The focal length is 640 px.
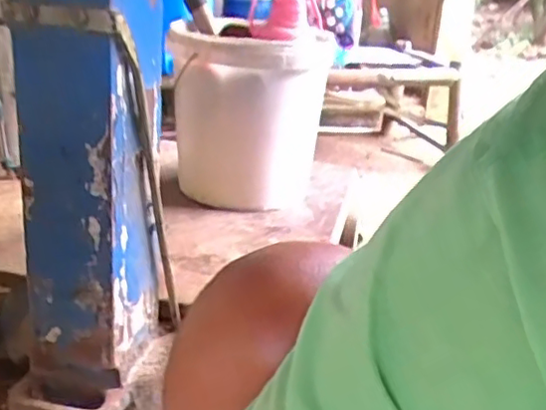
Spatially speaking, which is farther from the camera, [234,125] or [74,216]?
[234,125]

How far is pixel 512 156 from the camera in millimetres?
212

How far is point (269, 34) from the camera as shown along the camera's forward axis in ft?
3.712

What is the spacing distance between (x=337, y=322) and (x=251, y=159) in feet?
3.076

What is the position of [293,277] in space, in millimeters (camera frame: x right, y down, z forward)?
(11, 38, 339)

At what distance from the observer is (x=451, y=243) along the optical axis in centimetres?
22.1

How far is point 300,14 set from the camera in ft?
4.064

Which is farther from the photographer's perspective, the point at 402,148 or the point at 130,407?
the point at 402,148

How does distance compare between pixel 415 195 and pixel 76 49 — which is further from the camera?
pixel 76 49

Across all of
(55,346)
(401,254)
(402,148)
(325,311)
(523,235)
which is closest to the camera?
(523,235)

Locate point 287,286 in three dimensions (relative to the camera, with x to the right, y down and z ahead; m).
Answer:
(0.008, 0.043, 0.336)

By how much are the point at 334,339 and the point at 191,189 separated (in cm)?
96.7

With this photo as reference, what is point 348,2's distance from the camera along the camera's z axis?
242.7cm

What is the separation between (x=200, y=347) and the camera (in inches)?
14.00

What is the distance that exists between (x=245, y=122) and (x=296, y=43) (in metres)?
0.172

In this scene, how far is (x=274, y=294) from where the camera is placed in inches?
13.26

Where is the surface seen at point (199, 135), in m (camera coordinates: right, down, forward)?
(-0.136, -0.128, 1.184)

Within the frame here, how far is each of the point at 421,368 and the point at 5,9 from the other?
1.671ft

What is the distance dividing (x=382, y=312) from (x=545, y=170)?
0.236ft

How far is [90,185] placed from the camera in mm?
647

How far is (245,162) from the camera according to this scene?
1.181 m

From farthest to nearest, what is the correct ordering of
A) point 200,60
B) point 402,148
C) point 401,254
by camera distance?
point 402,148 → point 200,60 → point 401,254

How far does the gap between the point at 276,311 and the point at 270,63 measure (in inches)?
31.28
